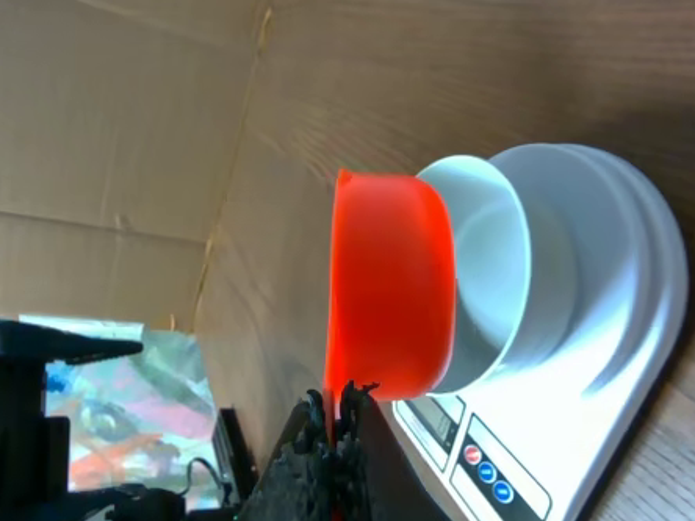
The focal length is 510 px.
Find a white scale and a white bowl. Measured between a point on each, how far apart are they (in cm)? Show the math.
White scale: pixel (515, 438), depth ~ 27.3 cm
White bowl: pixel (536, 285), depth ~ 20.4 cm
Gap in the image plane ~ 8.9 cm
Depth gap = 27.3 - 20.4 = 6.9 cm
Total distance = sqrt(gap in the image plane**2 + depth gap**2) = sqrt(8.9**2 + 6.9**2) = 11.3 cm
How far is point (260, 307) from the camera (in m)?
0.729
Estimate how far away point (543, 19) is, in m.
0.324
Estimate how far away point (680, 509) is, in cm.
21.6
